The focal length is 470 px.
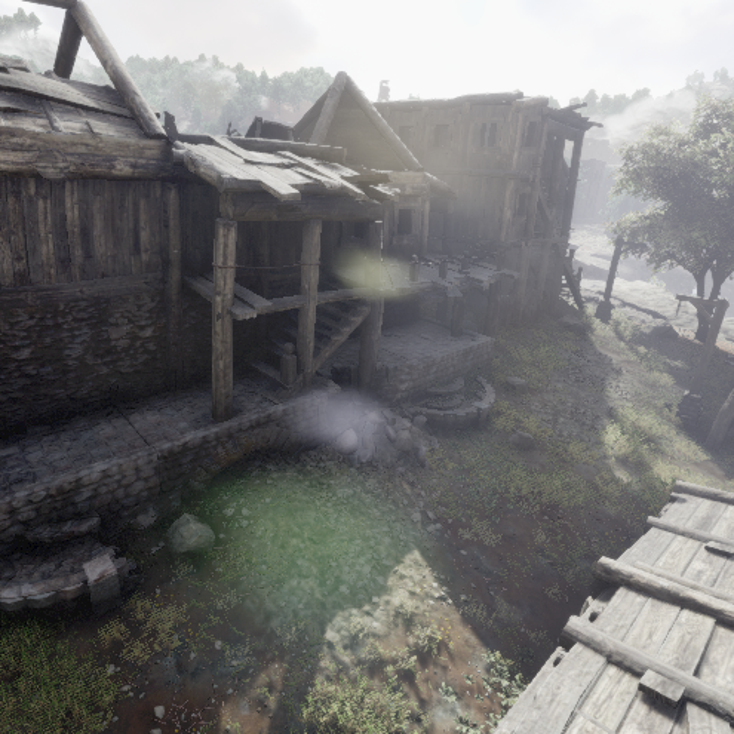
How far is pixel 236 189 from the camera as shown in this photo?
9.00 m

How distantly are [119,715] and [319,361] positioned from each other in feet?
25.7

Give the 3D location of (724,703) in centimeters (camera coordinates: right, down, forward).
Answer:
(420, 393, 589)

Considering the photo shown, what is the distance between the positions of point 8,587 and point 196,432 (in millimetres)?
3875

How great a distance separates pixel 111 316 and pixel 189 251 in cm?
231

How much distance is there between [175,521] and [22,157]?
7.32 m

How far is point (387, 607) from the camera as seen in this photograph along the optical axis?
9.24 m

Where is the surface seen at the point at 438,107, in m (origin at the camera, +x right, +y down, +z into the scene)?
(3.15, -11.54, 20.38)

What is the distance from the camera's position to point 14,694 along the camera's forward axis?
684 centimetres

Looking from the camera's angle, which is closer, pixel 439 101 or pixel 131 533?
pixel 131 533

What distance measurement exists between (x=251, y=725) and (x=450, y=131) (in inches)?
827

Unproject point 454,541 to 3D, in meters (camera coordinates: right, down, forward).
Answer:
(1.97, 3.91, 11.00)

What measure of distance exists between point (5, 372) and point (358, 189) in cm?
825

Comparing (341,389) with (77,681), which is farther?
(341,389)

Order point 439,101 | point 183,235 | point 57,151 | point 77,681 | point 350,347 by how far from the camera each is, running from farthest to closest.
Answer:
point 439,101 > point 350,347 > point 183,235 > point 57,151 > point 77,681

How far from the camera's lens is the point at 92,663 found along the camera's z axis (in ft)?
24.1

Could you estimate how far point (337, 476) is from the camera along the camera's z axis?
38.8 feet

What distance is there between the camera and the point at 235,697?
24.4ft

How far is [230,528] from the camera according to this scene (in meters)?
9.80

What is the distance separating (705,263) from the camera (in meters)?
28.3

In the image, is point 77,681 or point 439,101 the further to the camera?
point 439,101

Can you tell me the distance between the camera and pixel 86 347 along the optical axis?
10299mm

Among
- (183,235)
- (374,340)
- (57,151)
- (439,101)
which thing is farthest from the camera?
(439,101)
